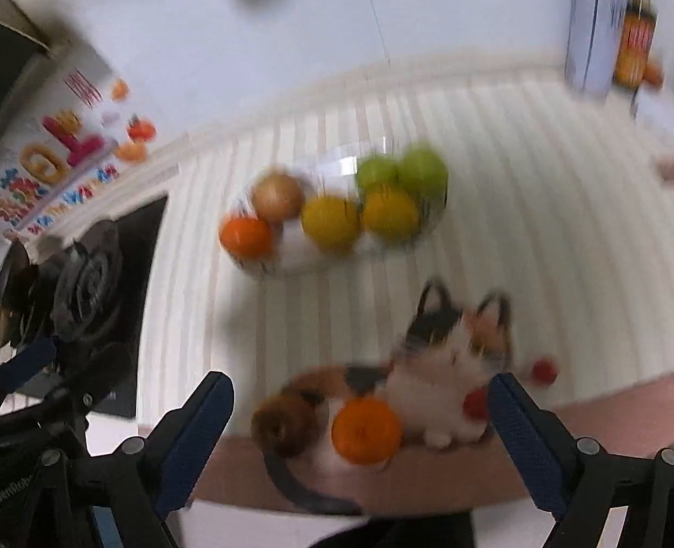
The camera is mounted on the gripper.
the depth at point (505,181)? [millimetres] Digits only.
358
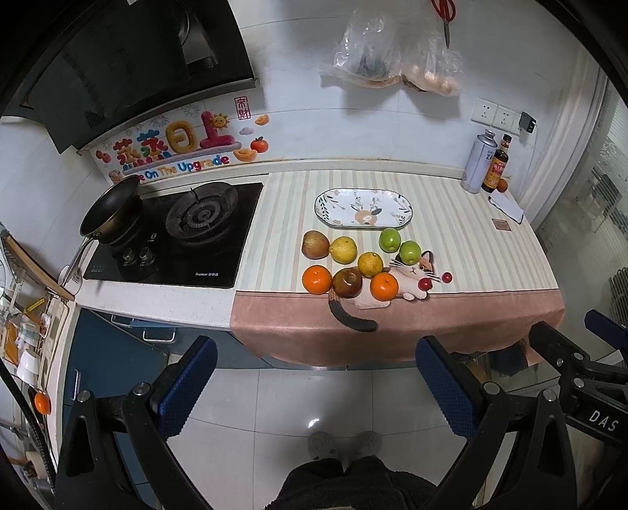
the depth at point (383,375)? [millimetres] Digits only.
1134
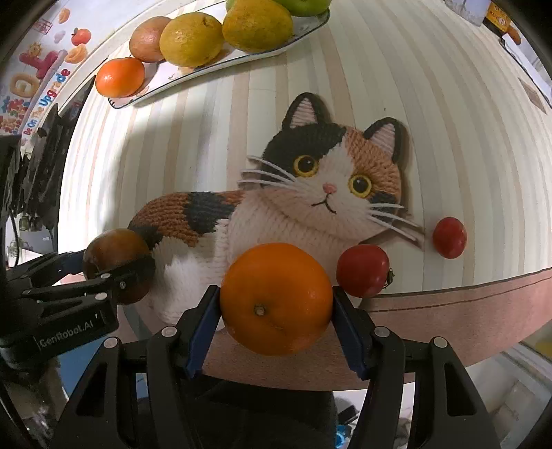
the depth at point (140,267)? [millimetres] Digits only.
130
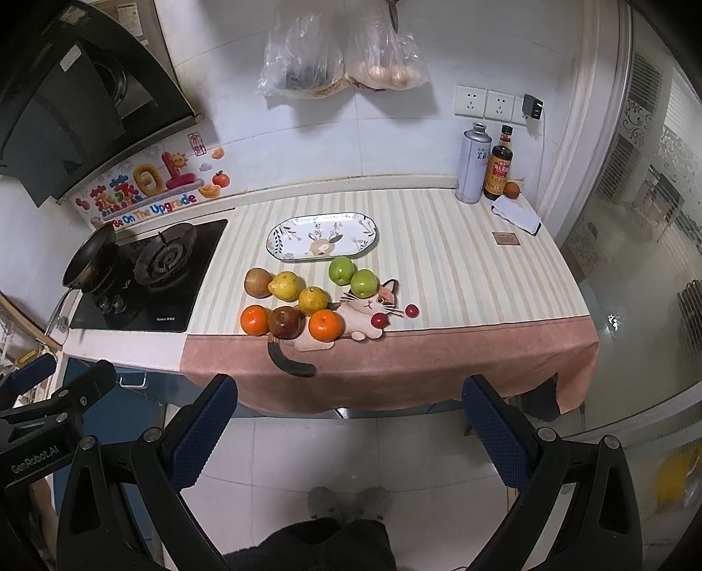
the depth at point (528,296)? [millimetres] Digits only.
535
